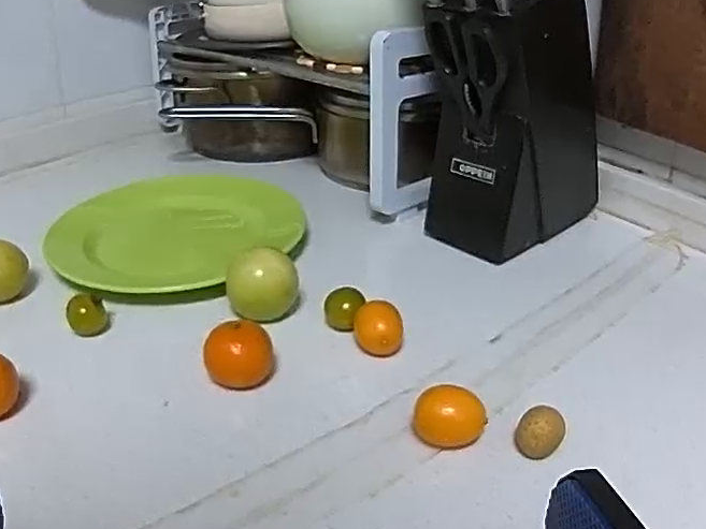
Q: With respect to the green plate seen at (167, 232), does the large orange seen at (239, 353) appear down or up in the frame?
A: Down
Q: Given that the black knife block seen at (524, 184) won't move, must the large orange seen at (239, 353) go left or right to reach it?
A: Right
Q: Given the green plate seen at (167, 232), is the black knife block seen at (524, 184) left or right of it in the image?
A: Right
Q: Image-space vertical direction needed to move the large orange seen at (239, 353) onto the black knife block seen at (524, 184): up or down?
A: Up
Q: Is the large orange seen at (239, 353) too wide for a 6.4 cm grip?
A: Nope
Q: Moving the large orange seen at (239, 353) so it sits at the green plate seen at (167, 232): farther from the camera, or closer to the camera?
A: Farther
